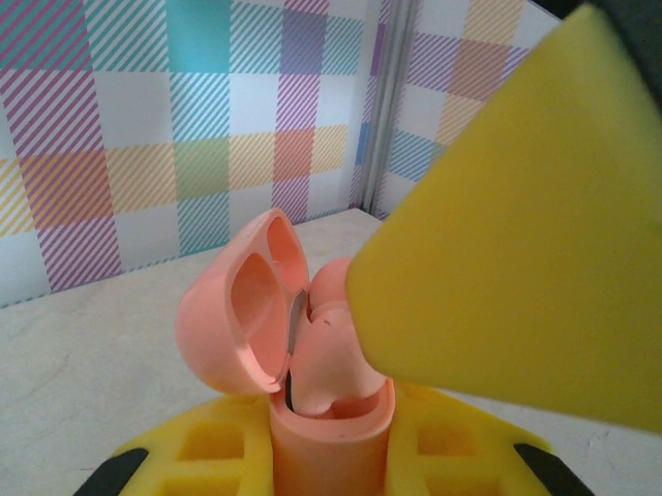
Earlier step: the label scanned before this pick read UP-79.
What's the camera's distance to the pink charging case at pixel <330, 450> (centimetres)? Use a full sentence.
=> The camera's distance to the pink charging case at pixel <330, 450> comes out to 6.0 centimetres.
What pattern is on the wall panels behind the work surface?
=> Multicoloured plaid with diagonal stripes
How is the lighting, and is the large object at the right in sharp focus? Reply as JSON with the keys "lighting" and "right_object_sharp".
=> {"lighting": "soft and even", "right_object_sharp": false}
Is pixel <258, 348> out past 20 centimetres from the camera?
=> No.
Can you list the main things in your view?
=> Pink earbud case, earbuds, yellow gripper fingers, large yellow object, pale surface, patterned wall
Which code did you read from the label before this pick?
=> The label read UP-79.
